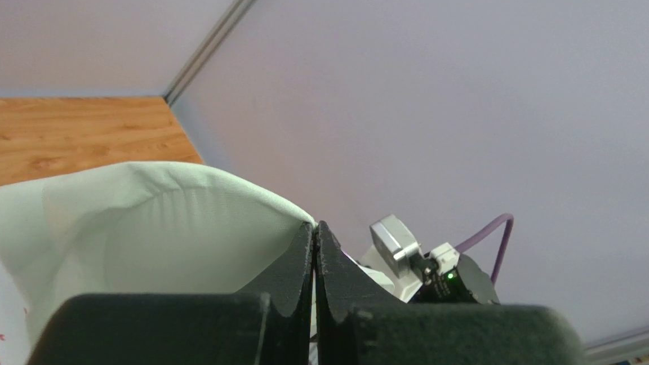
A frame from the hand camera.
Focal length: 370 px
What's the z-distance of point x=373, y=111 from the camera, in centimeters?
Close to 78.2 cm.
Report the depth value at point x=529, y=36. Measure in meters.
It's about 0.632 m away.
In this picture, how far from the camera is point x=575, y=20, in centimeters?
Roughly 60.1 cm from the viewpoint.
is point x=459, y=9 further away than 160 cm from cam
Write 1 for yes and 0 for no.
0
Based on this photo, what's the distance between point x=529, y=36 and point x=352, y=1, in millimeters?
It's about 338 mm.
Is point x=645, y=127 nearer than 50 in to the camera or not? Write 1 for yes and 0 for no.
1
